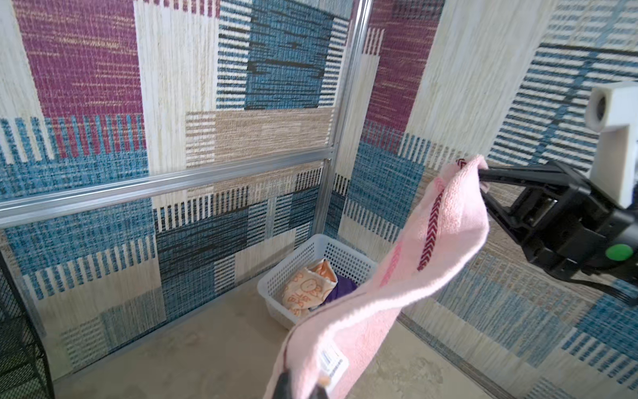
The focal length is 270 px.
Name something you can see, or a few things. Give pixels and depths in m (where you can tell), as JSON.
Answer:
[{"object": "dark purple towel", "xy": [340, 290]}, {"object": "white basket", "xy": [292, 264], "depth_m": 0.833}]

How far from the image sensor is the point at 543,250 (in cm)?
24.1

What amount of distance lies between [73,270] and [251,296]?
1.445 ft

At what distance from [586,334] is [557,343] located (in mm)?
57

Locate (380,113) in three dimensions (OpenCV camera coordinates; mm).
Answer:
(170, -226, 780)

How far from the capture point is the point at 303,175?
878 mm

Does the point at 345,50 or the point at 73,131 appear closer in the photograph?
the point at 73,131

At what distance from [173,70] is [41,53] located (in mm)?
172

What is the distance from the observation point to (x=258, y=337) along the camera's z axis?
0.691 meters

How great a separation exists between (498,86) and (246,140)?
56.1 centimetres

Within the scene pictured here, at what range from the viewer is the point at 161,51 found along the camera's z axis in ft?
1.433

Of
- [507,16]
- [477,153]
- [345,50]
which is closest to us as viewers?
[507,16]

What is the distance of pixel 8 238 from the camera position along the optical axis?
0.389 metres

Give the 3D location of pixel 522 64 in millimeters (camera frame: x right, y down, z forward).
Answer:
(394, -244, 559)

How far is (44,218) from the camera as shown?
0.381m

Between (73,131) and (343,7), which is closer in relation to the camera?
(73,131)

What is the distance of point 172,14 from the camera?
16.81 inches

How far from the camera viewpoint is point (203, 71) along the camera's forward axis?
19.75 inches
